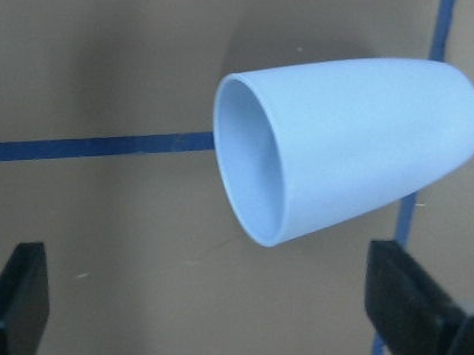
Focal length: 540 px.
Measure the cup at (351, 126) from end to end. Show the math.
Actual span ≈ 12.7 cm
Endpoints: (220, 170), (473, 86)
Span in the image = sqrt((473 - 220)^2 + (170 - 86)^2) = 267 px
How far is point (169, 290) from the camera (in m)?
0.30
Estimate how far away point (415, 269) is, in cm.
12.8
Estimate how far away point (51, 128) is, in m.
0.25
